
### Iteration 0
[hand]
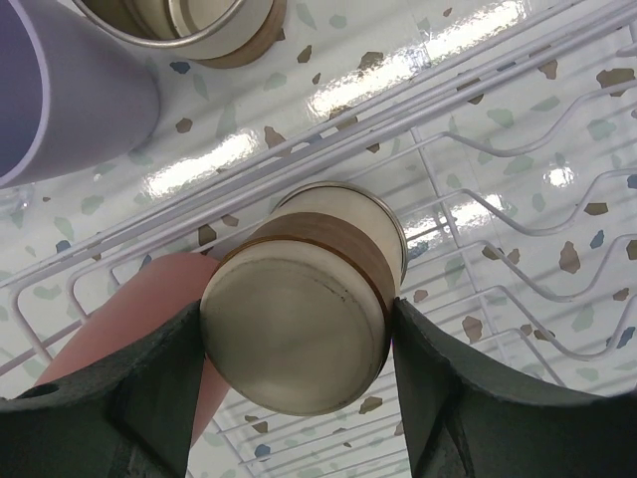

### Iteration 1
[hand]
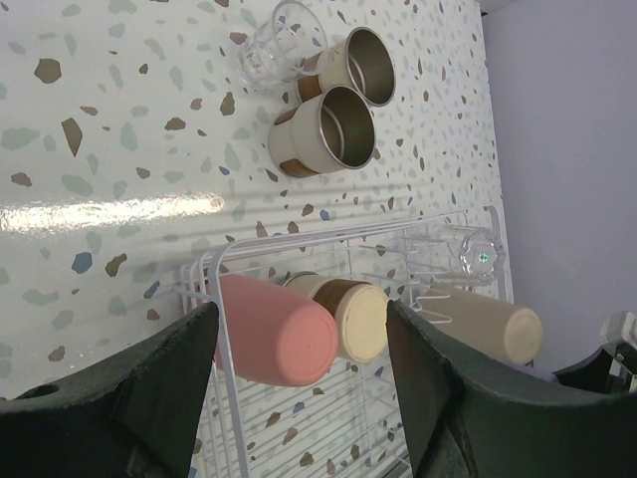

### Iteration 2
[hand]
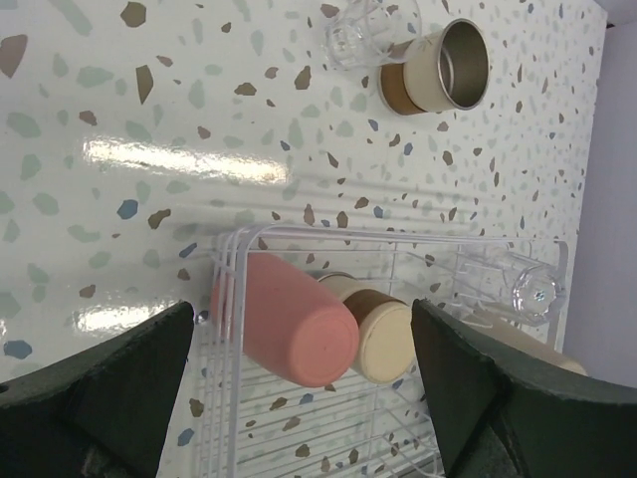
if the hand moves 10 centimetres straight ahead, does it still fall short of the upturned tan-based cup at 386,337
No

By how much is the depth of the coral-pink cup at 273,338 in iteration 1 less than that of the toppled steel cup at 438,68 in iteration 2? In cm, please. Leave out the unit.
9.4

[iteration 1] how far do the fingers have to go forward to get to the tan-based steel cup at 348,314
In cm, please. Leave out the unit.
7.9

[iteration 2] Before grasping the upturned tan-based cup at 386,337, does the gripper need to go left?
No

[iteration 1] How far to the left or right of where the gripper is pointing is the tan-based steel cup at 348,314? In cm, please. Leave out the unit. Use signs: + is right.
+2.7

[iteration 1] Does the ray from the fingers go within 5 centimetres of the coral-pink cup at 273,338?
No

